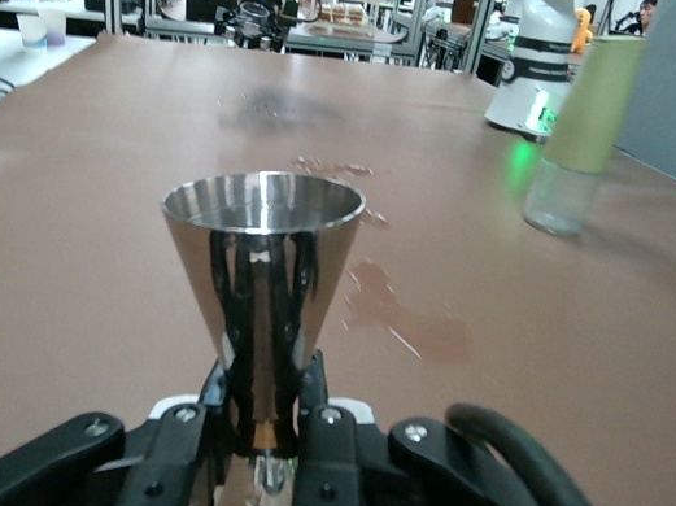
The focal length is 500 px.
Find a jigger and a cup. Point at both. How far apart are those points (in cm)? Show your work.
Jigger: pixel (261, 238), depth ≈ 9.4 cm
Cup: pixel (33, 27), depth ≈ 123.4 cm
Offset in the image plane ≈ 79.3 cm
Depth offset = 123.4 - 9.4 = 114.0 cm
Distance = √(offset in the image plane² + depth offset²) = √(79.3² + 114.0²) = 138.9 cm
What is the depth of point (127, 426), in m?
0.301
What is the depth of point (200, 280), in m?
0.104
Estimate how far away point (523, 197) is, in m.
0.721
